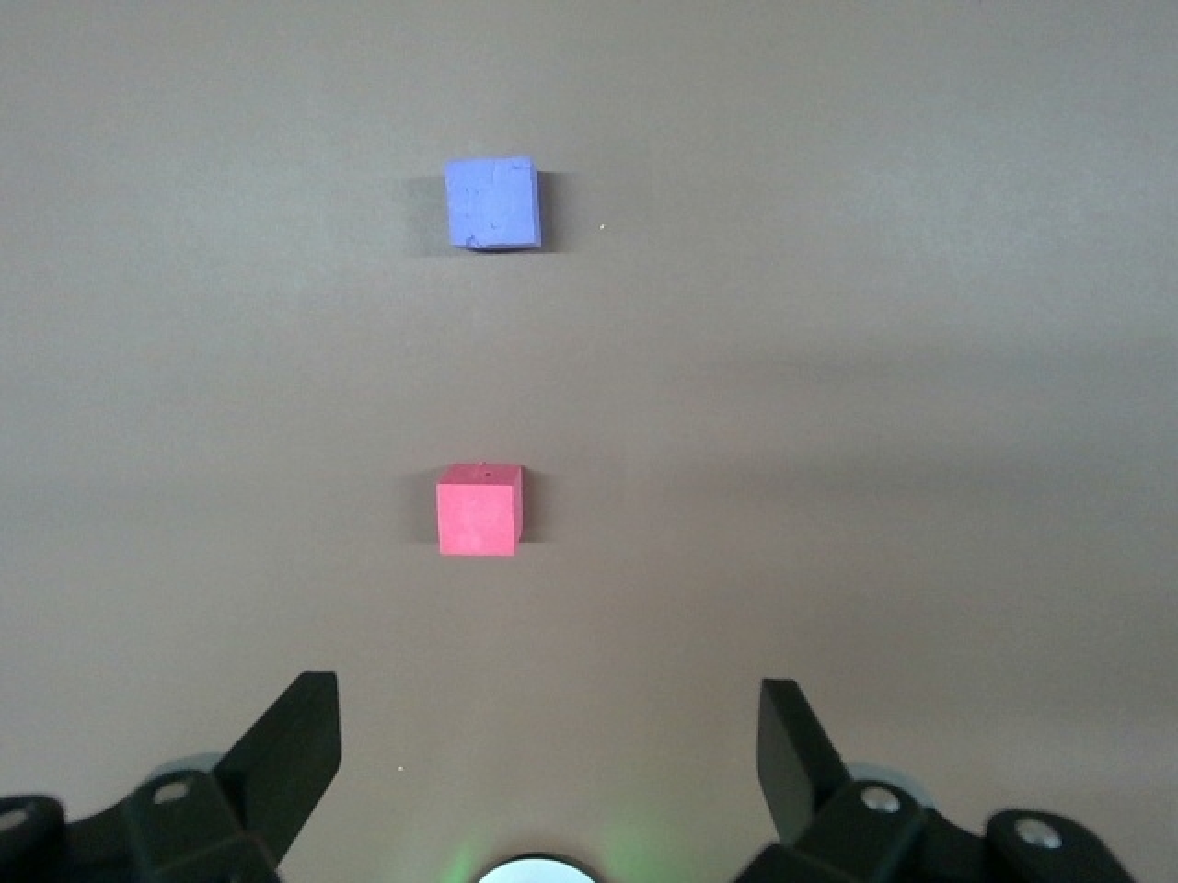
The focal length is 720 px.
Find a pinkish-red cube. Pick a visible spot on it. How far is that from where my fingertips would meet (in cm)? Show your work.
Where the fingertips would meet: pixel (550, 718), depth ~ 16.4 cm
Pinkish-red cube: pixel (479, 510), depth ~ 55.7 cm
Forward = object depth - fingertip depth = 55.7 - 16.4 = 39.3 cm
Right of the fingertips ~ -7.9 cm
Down from the fingertips ~ -1.5 cm
Total distance = sqrt(forward**2 + right**2 + down**2) = sqrt(39.3**2 + (-7.9)**2 + (-1.5)**2) = 40.1 cm
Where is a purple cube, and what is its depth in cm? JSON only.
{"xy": [494, 199], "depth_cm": 50.1}
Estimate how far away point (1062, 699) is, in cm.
65.3
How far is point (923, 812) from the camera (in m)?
0.102
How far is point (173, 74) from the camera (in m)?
0.537
